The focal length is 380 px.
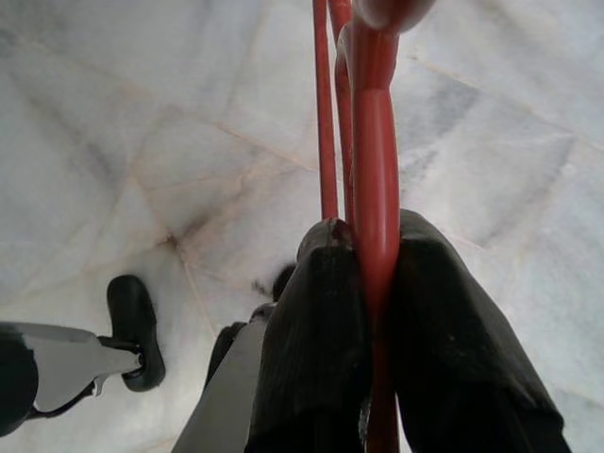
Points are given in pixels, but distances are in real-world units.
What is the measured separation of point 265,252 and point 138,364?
26.0cm

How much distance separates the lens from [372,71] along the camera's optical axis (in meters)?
0.072

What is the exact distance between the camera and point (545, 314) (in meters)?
0.655

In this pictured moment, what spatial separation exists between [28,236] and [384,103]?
31.14 inches

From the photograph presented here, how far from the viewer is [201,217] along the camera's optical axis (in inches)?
26.40

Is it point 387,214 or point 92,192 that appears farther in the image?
point 92,192

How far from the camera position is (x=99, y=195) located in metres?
0.683

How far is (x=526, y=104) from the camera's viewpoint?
0.672 metres

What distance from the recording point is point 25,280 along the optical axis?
0.683 meters

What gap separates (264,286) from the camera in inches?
25.90

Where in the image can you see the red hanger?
(370,142)

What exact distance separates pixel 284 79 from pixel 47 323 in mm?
597

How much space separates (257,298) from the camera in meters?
0.657

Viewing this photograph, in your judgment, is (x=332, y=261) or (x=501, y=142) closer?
(x=332, y=261)

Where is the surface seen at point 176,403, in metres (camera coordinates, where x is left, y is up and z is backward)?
(0.211, -0.308, -0.655)

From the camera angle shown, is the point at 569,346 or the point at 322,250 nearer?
the point at 322,250

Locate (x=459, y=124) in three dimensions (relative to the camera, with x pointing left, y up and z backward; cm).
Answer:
(-27.9, 17.2, -67.4)
